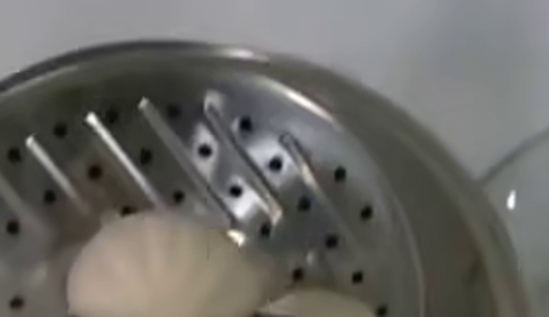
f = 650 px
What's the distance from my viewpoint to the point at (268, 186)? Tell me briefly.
The scene depth at the point at (268, 186) is 32 centimeters.

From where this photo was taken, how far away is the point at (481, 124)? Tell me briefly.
The point at (481, 124) is at a depth of 52 centimeters.

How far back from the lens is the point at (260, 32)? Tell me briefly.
The point at (260, 32) is at a depth of 46 centimeters.

